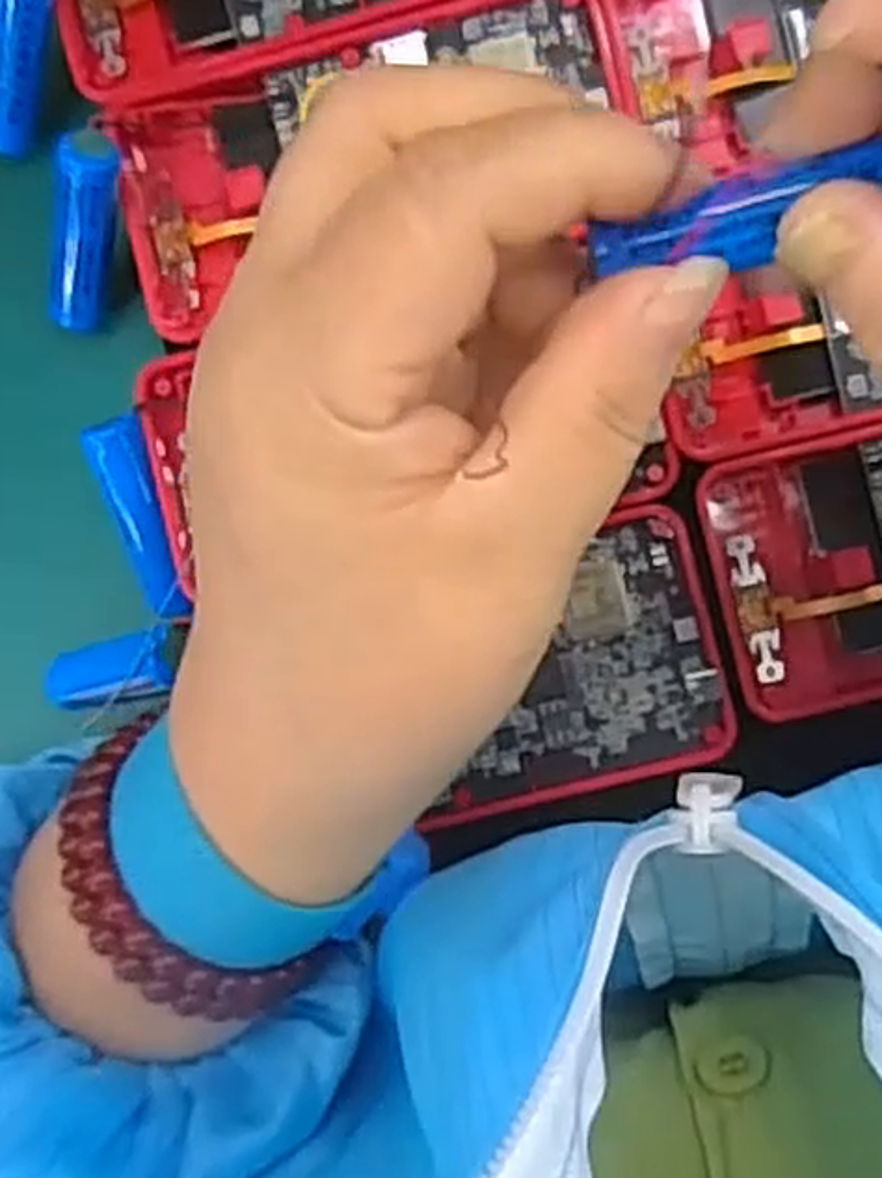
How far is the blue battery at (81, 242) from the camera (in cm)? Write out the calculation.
Edges: (90, 125), (84, 336)
Real size: about 5.1 cm
Size in the image = sqrt((90 - 84)^2 + (336 - 125)^2) = 211 px
Focal length: about 1300 px
Depth = focal length * real size / size in the image = 1300 * 5.1 / 211 = 31.4 cm
